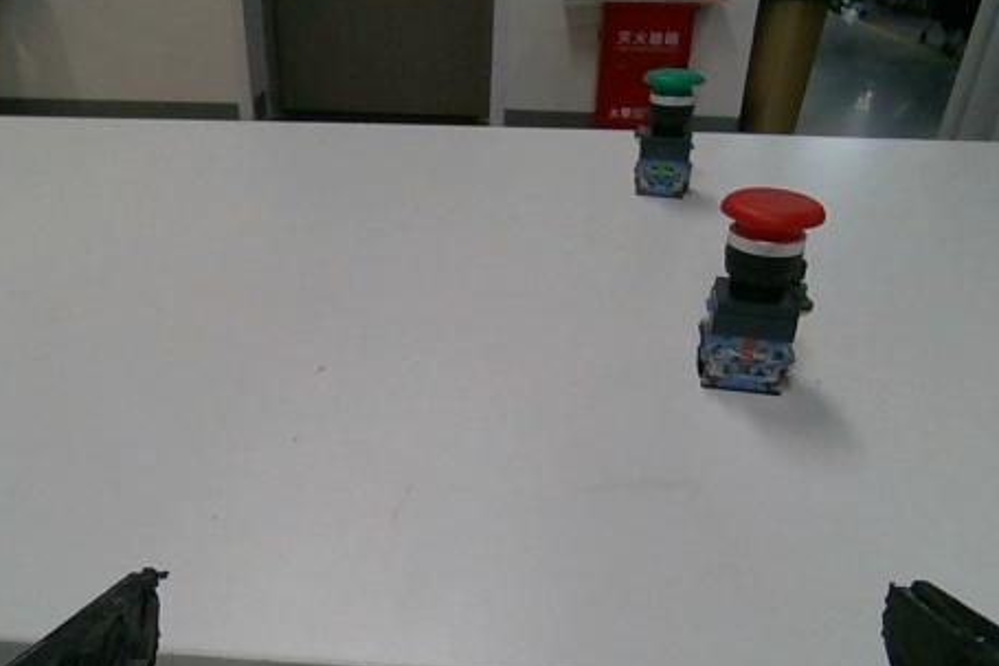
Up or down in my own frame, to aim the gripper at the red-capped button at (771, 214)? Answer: Down.
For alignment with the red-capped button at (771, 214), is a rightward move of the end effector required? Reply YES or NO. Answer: YES.
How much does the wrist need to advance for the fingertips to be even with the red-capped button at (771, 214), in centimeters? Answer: 24.9 cm.
